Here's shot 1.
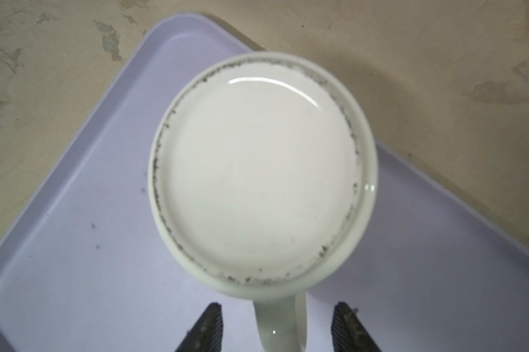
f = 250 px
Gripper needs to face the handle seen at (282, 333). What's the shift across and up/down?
0.003 m to the right, 0.001 m down
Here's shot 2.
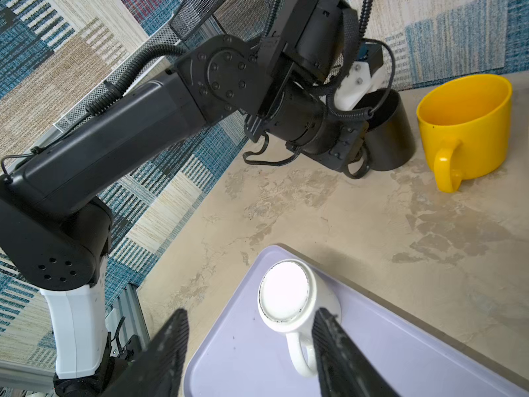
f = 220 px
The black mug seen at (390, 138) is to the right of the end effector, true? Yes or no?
yes
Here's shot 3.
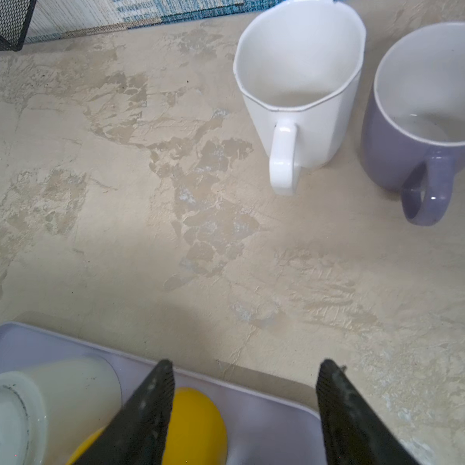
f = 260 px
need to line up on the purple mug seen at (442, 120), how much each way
0.184 m to the right, 0.063 m up
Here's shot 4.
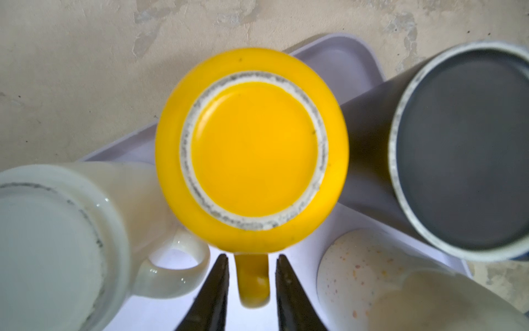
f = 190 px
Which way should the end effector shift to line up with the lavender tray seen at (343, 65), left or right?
right
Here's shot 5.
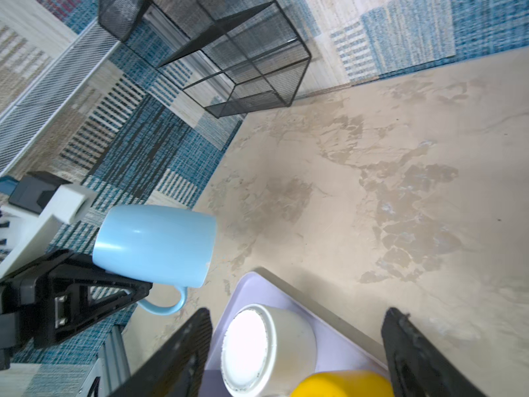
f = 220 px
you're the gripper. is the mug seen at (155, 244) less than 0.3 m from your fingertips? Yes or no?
yes
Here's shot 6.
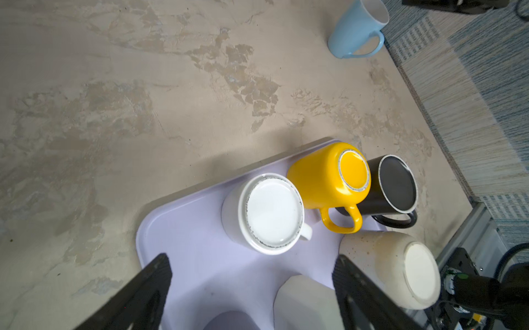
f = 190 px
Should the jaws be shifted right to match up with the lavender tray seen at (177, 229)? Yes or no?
no
